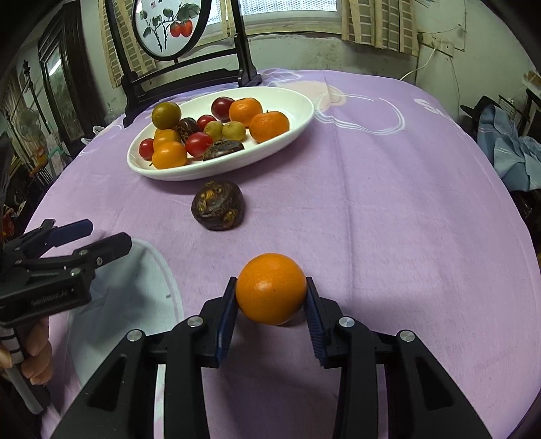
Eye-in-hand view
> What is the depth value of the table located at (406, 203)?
152 mm
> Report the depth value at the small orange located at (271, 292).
95 mm
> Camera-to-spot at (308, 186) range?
180 mm
